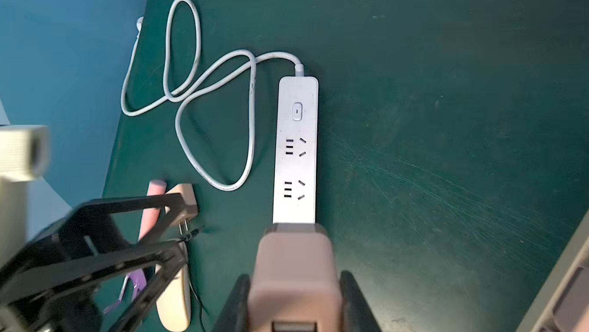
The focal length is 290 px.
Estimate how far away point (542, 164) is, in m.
0.234
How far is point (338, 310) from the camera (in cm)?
7.2
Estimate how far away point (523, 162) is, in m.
0.240
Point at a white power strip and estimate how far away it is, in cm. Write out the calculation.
Position in the image: (295, 163)
Edges: (276, 149), (316, 150)
Size in pixels = √((316 - 276)² + (150 - 149)²) = 40 px
Physical size ≈ 4.5 cm
Depth = focal length · physical size / size in pixels = 290 · 4.5 / 40 = 32.6 cm
